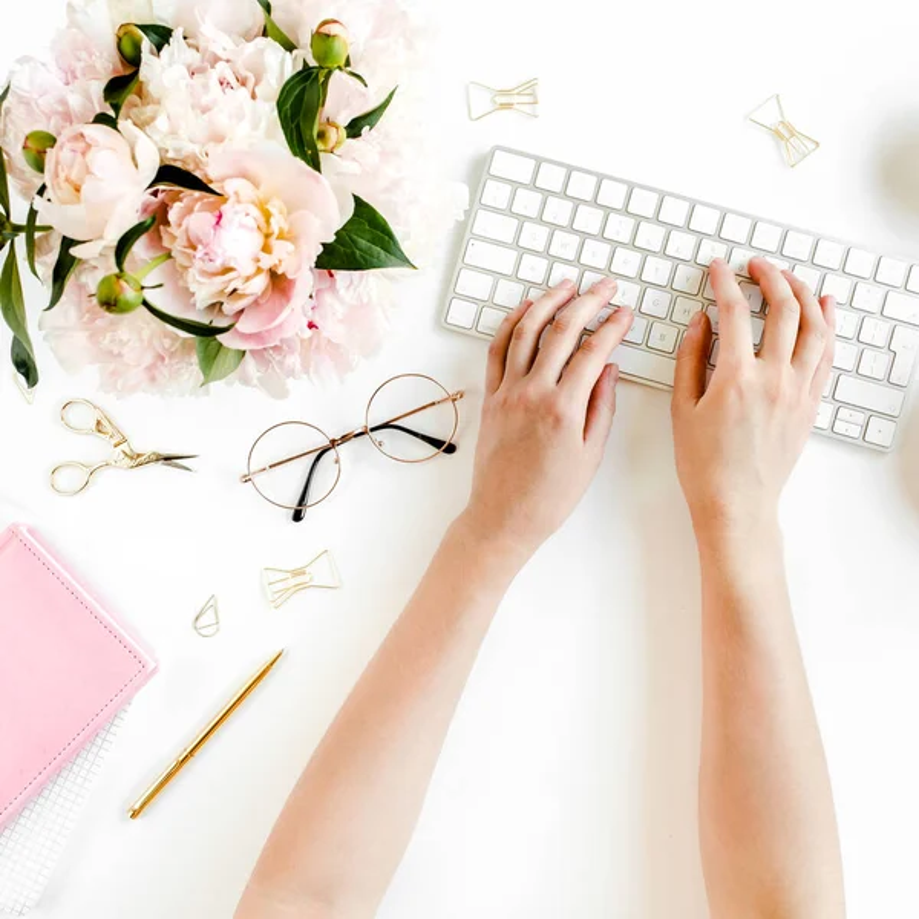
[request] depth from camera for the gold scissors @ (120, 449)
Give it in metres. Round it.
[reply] 0.77m
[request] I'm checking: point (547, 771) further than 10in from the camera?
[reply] Yes
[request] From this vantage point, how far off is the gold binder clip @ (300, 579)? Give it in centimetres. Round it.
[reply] 77cm
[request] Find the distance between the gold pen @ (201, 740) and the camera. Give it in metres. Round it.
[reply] 0.76m
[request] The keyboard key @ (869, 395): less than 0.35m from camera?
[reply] No
